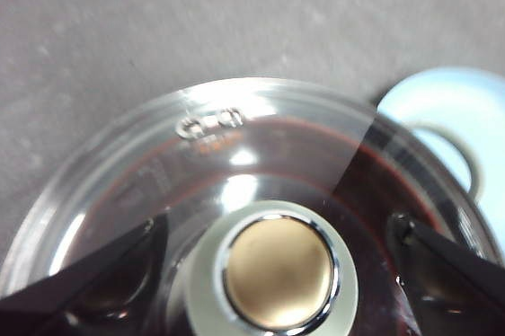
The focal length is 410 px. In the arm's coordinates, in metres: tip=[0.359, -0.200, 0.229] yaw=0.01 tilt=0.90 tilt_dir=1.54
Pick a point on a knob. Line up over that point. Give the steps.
Knob: pixel (279, 273)
Going straight down, the gripper lands at: (275, 248)
Error right in the picture ~ 0.002 m
Error up in the picture ~ -0.009 m
Picture right, in the arm's axes = (cos(yaw), sin(yaw)) = (cos(0.01), sin(0.01)) = (1.000, 0.010)
Picture up, in the arm's axes = (-sin(yaw), cos(yaw)) = (-0.010, 1.000)
Move = error right * picture right + error up * picture up = 0.002 * (1.000, 0.010) + (-0.009) * (-0.010, 1.000) = (0.002, -0.009) m
Target = tip + move = (0.359, -0.200) + (0.002, -0.009) = (0.361, -0.209) m
Length of the move = sqrt(0.002**2 + (-0.009)**2) = 0.009 m
Lined up before moving (within 0.02 m)? 0.009 < 0.02, so yes
